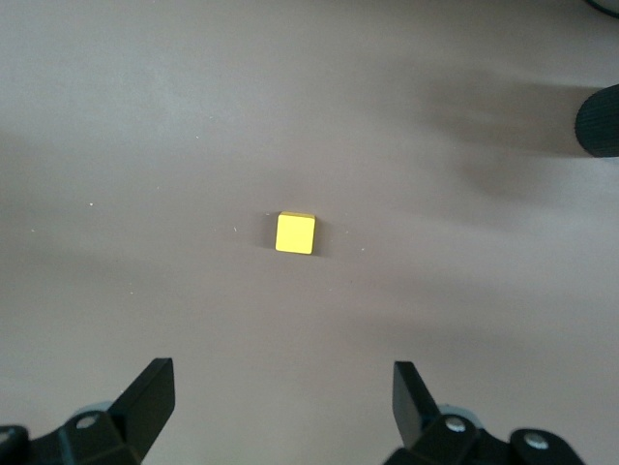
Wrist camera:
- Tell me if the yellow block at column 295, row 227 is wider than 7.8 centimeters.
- No
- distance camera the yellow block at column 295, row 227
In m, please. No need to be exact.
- Estimated at 0.50 meters.
